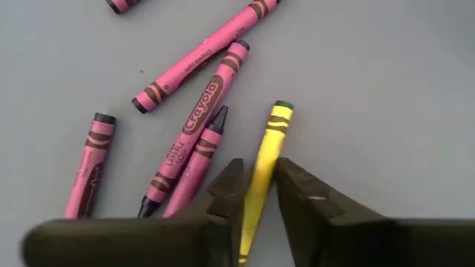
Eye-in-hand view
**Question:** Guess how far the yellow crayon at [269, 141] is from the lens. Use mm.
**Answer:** 103mm

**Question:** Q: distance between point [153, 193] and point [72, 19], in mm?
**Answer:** 89mm

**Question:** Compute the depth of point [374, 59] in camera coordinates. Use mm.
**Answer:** 117mm

